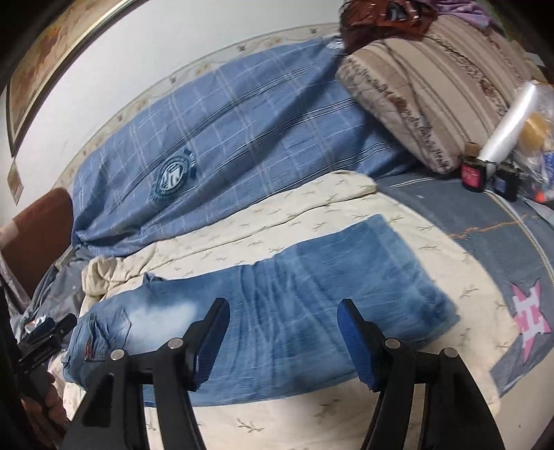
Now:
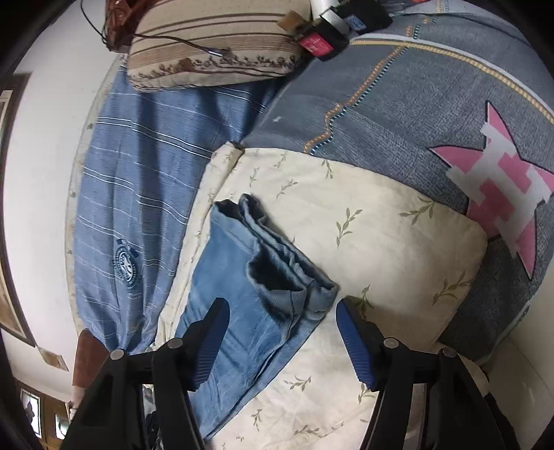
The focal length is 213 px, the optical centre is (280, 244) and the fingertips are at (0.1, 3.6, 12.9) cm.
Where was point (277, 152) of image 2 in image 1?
[422, 219]
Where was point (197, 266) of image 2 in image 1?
[306, 242]
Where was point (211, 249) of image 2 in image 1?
[339, 242]
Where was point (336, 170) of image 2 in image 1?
[471, 262]
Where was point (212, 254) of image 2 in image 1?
[339, 246]
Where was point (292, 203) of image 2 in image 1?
[434, 259]
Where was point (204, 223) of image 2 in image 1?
[308, 212]
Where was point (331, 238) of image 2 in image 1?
[457, 293]
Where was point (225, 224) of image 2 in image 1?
[389, 237]
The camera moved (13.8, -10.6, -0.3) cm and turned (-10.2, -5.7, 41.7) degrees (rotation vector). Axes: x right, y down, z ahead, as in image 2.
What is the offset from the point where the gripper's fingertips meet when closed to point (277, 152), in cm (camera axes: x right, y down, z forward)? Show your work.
Same point in image 1: (422, 219)
Lens distortion: too large to triangulate
Depth ≈ 21.8 cm
Right of the camera ≈ -0.4 cm
Down from the camera ≈ -10.1 cm
Offset = (right, down, depth) − fingertips = (-0.4, -10.1, 21.8) − (0.1, 3.6, 12.9) = (-0.5, -13.7, 8.9) cm
If I closed now, would that point be between the fingertips? no
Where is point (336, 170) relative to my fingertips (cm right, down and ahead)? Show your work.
Same point in image 1: (471, 262)
Lens distortion: too large to triangulate
Depth ≈ 13.9 cm
Right of the camera ≈ 3.8 cm
Down from the camera ≈ -5.1 cm
Offset = (right, down, depth) − fingertips = (3.8, -5.1, 13.9) − (0.1, 3.6, 12.9) = (3.7, -8.7, 1.0) cm
If I closed now, would that point be between the fingertips? no
